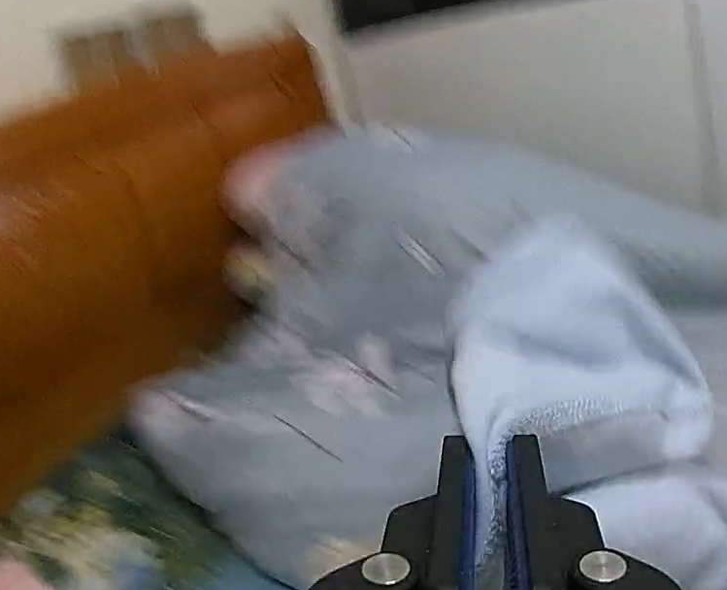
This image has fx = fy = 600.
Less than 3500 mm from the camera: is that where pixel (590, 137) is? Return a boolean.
true

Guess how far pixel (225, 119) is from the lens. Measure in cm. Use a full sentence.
Measured from the camera, pixel (225, 119) is 148.5 cm away.

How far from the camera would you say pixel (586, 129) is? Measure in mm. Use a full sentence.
Pixel (586, 129) sits 1507 mm from the camera.

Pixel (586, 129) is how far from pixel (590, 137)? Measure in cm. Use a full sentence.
The distance separating pixel (590, 137) and pixel (586, 129) is roughly 2.4 cm.

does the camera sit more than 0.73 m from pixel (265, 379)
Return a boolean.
true

